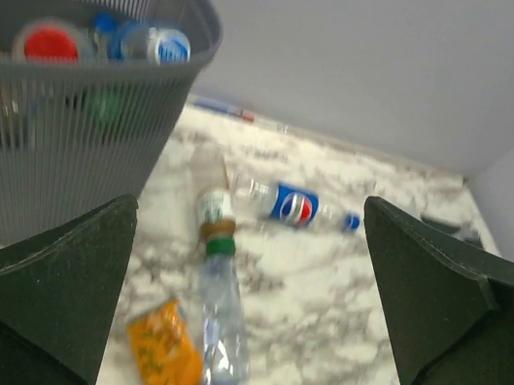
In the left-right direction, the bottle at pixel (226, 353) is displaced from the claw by 1.6 inches to the left.
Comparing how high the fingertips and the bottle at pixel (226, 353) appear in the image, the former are higher.
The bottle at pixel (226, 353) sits 17.0 inches from the camera.
